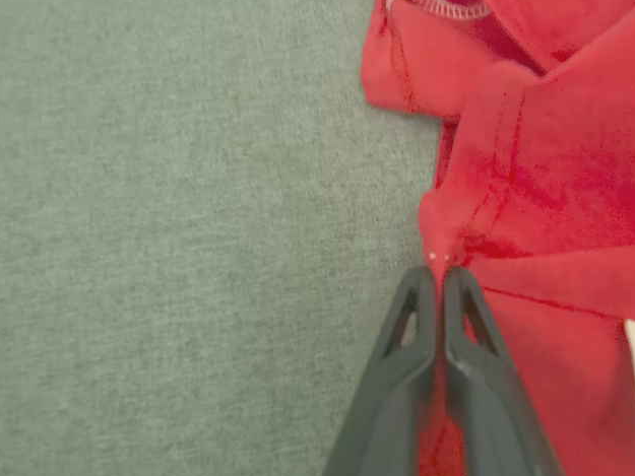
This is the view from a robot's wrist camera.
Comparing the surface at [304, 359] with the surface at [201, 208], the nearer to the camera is the surface at [304, 359].
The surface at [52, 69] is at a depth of 176 millimeters.
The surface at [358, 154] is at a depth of 145 millimeters.
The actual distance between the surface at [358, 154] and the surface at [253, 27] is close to 63 millimeters.
